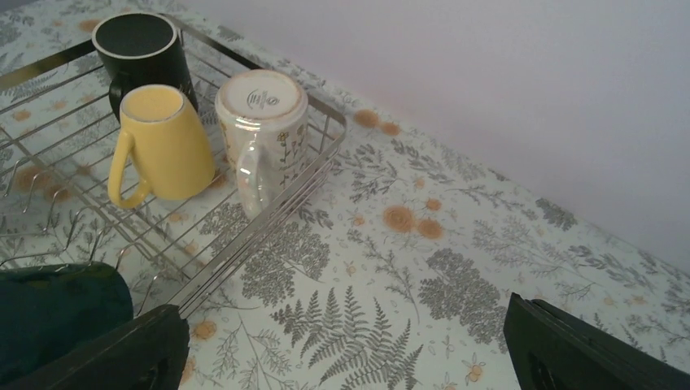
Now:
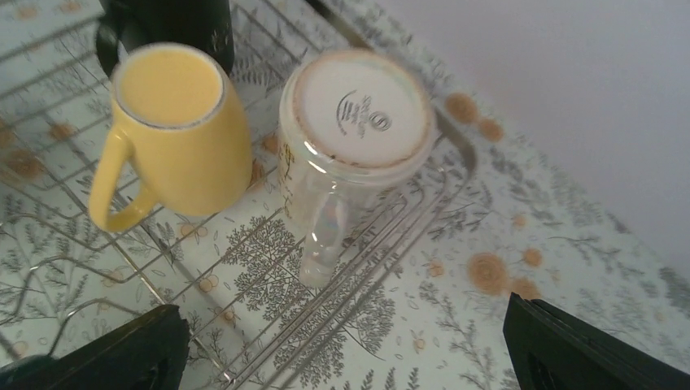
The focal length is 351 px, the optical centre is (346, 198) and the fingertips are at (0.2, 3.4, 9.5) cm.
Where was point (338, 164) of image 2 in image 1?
[247, 120]
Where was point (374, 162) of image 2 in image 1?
[268, 116]
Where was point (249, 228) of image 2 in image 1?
[218, 211]
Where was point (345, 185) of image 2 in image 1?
[256, 134]
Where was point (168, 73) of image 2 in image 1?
[151, 97]
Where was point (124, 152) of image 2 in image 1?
[129, 144]
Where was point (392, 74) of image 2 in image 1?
[278, 78]
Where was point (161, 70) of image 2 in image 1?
[147, 96]
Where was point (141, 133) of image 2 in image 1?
[138, 128]
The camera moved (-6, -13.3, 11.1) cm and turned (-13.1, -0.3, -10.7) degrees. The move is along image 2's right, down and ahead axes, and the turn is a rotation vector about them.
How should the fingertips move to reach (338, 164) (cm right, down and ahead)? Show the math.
Match in image 1: (247, 120)
Lens distortion: small
Without the rotation = (247, 120) rotated by (13.1, 0.3, 10.7) degrees = (266, 11)
Shift in y = 11 - 164 = -153 px
Pixels from centre = 11 - 198 = -187 px
Depth = (focal length * move down - pixels from centre * move ahead) / shift = (351 * (-13.3) - (-187) * 11.1) / (-153) = (-4668.3 - (-2075.7)) / (-153) = -2592.6 / (-153) = 16.9 cm
Right of the camera = (x - centre x) * depth / focal length = (338 - 346) * 16.9 / 351 = -0.4 cm
Down from the camera = (y - centre y) * depth / focal length = (164 - 198) * 16.9 / 351 = -1.6 cm
Offset = (right, down, depth) - fingertips = (-0.4, -1.6, 16.9) - (0.2, 3.4, 9.5) = (-0.6, -5.0, 7.4) cm
Is that point where the fingertips would close? no
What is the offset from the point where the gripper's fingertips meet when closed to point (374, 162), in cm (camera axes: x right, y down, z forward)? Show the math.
Match in image 1: (268, 116)
Lens distortion: small
Without the rotation = (268, 116) rotated by (13.1, 0.3, 10.7) degrees = (289, 11)
Shift in y = 11 - 162 = -151 px
Pixels from centre = 11 - 198 = -187 px
Depth = (focal length * move down - pixels from centre * move ahead) / shift = (351 * (-13.3) - (-187) * 11.1) / (-151) = (-4668.3 - (-2075.7)) / (-151) = -2592.6 / (-151) = 17.2 cm
Right of the camera = (x - centre x) * depth / focal length = (374 - 346) * 17.2 / 351 = 1.4 cm
Down from the camera = (y - centre y) * depth / focal length = (162 - 198) * 17.2 / 351 = -1.8 cm
Offset = (right, down, depth) - fingertips = (1.4, -1.8, 17.2) - (0.2, 3.4, 9.5) = (1.2, -5.2, 7.7) cm
Is that point where the fingertips would close? no
